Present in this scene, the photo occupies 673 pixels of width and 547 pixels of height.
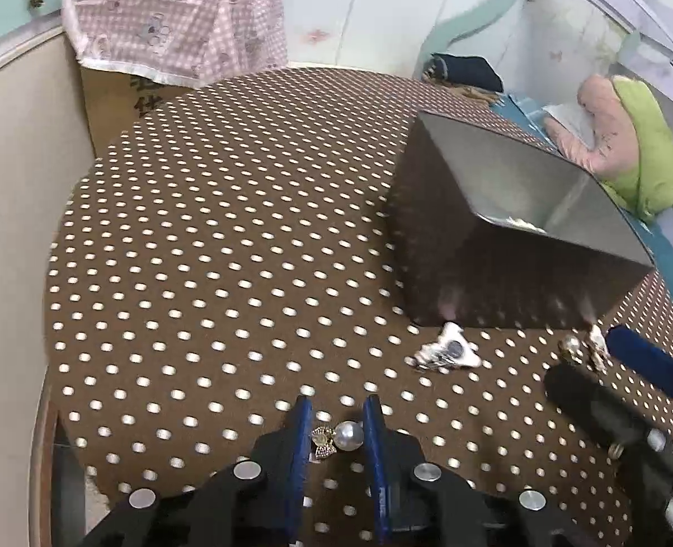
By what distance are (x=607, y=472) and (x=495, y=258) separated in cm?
14.3

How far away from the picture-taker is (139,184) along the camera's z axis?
19.8 centimetres

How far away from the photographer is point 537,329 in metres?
0.179

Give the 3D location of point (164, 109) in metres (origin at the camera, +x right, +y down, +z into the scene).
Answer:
(-0.160, -0.161, 0.273)

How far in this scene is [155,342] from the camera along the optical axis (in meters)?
0.134

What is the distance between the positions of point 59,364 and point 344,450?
0.433 feet

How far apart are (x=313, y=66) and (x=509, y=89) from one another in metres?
1.056

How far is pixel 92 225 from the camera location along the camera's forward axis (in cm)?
17.0

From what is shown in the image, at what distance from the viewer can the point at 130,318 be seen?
138mm

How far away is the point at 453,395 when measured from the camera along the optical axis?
143mm

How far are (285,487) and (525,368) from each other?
14.5 centimetres

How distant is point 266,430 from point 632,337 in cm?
18.3

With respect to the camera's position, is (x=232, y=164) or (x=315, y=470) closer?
(x=315, y=470)

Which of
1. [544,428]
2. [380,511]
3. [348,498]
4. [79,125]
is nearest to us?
[380,511]

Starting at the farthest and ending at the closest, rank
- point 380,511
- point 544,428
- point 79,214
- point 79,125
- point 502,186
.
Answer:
point 79,125 > point 502,186 > point 79,214 > point 544,428 > point 380,511

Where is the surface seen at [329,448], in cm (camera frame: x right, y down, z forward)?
(-0.3, 6.6, 11.9)

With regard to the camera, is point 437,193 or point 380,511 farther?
point 437,193

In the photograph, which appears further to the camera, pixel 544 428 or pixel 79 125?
pixel 79 125

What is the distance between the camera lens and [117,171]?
20.5cm

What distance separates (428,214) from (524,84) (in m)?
1.982

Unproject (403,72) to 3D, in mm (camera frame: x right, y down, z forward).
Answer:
(324, -1023, 1513)

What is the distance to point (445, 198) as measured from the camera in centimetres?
13.7

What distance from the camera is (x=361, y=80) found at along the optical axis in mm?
393
